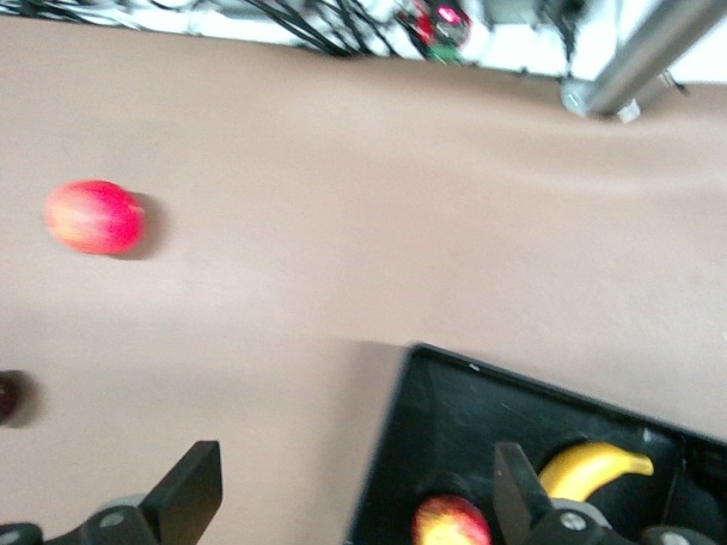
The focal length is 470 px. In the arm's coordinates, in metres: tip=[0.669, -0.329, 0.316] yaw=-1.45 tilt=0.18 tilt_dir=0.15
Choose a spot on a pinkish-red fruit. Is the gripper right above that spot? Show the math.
Pinkish-red fruit: pixel (95, 215)
Spot straight below the gripper: (380, 379)
Error right in the picture ≈ -0.264 m
Error up in the picture ≈ 0.164 m
Picture right, in the arm's axes = (cos(yaw), sin(yaw)) = (cos(-1.45), sin(-1.45)) = (0.121, -0.993)
Picture up, in the arm's axes = (-sin(yaw), cos(yaw)) = (0.993, 0.121)
Move = error right × picture right + error up × picture up = -0.264 × (0.121, -0.993) + 0.164 × (0.993, 0.121) = (0.131, 0.282) m
Goal = tip + move = (0.669, -0.329) + (0.131, 0.282) = (0.800, -0.047) m
Length of the move = √(0.131² + 0.282²) = 0.311 m
Lined up (within 0.02 m)? 0.311 ≥ 0.02, so no
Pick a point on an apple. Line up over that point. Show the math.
Apple: pixel (453, 536)
Spot straight below the gripper: (380, 379)
Error right in the picture ≈ 0.064 m
Error up in the picture ≈ -0.134 m
Picture right, in the arm's axes = (cos(yaw), sin(yaw)) = (cos(-1.45), sin(-1.45)) = (0.121, -0.993)
Picture up, in the arm's axes = (-sin(yaw), cos(yaw)) = (0.993, 0.121)
Move = error right × picture right + error up × picture up = 0.064 × (0.121, -0.993) + (-0.134) × (0.993, 0.121) = (-0.125, -0.080) m
Goal = tip + move = (0.669, -0.329) + (-0.125, -0.080) = (0.544, -0.409) m
Length of the move = √((-0.125)² + (-0.080)²) = 0.148 m
Lined up already (within 0.02 m)? 0.148 ≥ 0.02, so no
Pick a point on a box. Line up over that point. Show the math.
Box: pixel (478, 408)
Spot straight below the gripper: (380, 379)
Error right in the picture ≈ 0.102 m
Error up in the picture ≈ -0.032 m
Picture right, in the arm's axes = (cos(yaw), sin(yaw)) = (cos(-1.45), sin(-1.45)) = (0.121, -0.993)
Picture up, in the arm's axes = (-sin(yaw), cos(yaw)) = (0.993, 0.121)
Move = error right × picture right + error up × picture up = 0.102 × (0.121, -0.993) + (-0.032) × (0.993, 0.121) = (-0.019, -0.105) m
Goal = tip + move = (0.669, -0.329) + (-0.019, -0.105) = (0.650, -0.434) m
Length of the move = √((-0.019)² + (-0.105)²) = 0.107 m
Lined up already (within 0.02 m)? 0.107 ≥ 0.02, so no
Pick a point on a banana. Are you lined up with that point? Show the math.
Banana: pixel (594, 470)
Spot straight below the gripper: (380, 379)
Error right in the picture ≈ 0.202 m
Error up in the picture ≈ -0.086 m
Picture right, in the arm's axes = (cos(yaw), sin(yaw)) = (cos(-1.45), sin(-1.45)) = (0.121, -0.993)
Picture up, in the arm's axes = (-sin(yaw), cos(yaw)) = (0.993, 0.121)
Move = error right × picture right + error up × picture up = 0.202 × (0.121, -0.993) + (-0.086) × (0.993, 0.121) = (-0.061, -0.211) m
Goal = tip + move = (0.669, -0.329) + (-0.061, -0.211) = (0.608, -0.540) m
Length of the move = √((-0.061)² + (-0.211)²) = 0.220 m
Lined up (within 0.02 m)? 0.220 ≥ 0.02, so no
